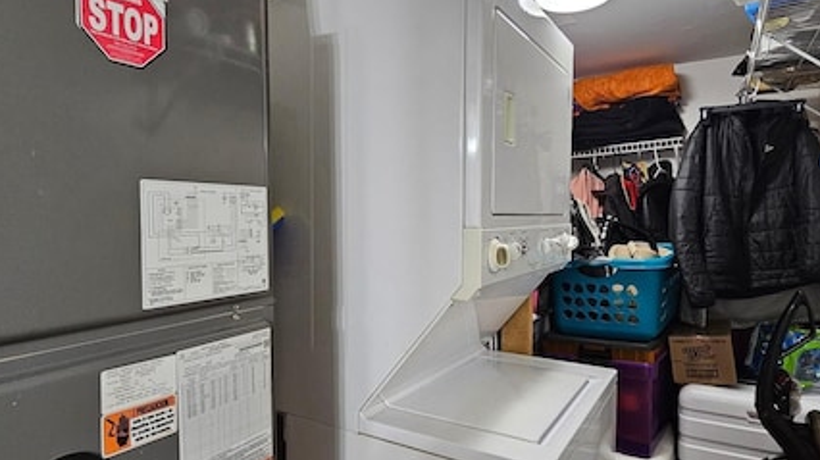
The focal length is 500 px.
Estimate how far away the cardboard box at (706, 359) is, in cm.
220.3
